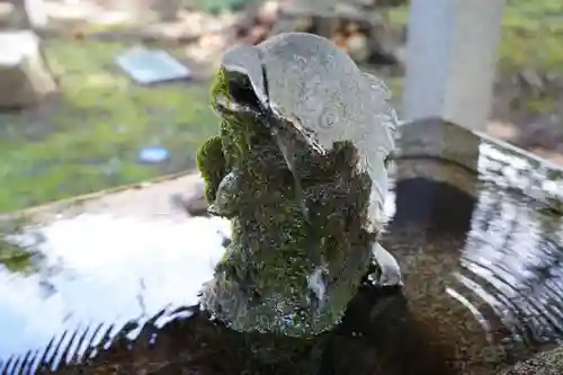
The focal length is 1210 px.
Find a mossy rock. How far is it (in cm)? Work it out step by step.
Pixel: (283, 226)
Edge pixels: (247, 82), (310, 335)
Size in the image = sqrt((310 - 247)^2 + (335 - 82)^2) = 261 px
True size: about 30.0 cm
Depth = focal length * true size / size in the image = 1210 * 30.0 / 261 = 139.1 cm
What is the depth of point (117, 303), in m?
1.47
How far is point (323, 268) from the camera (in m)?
1.41
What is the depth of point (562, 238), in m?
1.64
